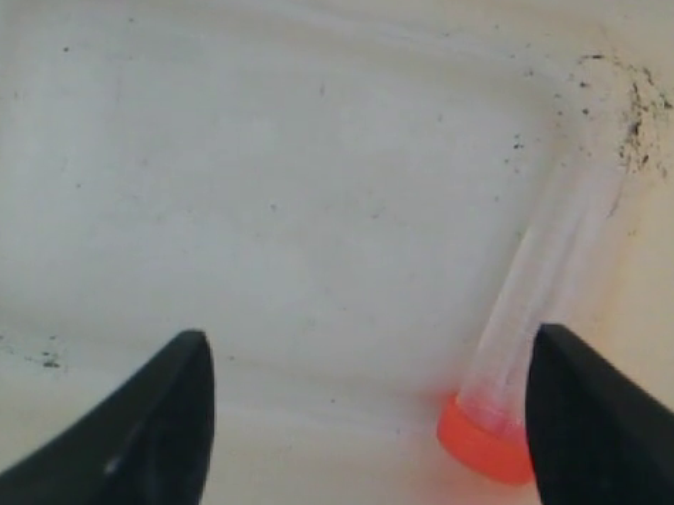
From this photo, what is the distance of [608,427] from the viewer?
8.9 centimetres

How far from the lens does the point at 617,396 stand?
9.4 cm

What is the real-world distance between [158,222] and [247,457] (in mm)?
85

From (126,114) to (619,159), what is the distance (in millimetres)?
160

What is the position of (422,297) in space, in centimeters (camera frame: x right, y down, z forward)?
(2.9, 1.5, 23.8)

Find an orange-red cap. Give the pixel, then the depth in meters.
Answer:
[485, 443], 0.237 meters

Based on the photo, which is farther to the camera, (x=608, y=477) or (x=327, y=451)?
(x=327, y=451)

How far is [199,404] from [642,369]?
0.459 ft

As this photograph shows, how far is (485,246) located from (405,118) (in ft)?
0.167

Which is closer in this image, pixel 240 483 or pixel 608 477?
pixel 608 477

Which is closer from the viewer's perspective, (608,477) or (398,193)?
(608,477)

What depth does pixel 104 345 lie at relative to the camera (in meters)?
0.241

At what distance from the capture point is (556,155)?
8.95 inches

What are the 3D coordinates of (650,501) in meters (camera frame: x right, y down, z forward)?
(0.034, 0.027, 0.077)

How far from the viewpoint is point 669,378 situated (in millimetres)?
191

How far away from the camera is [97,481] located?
0.079 m

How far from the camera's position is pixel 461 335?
24.1cm

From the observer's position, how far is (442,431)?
0.800 feet
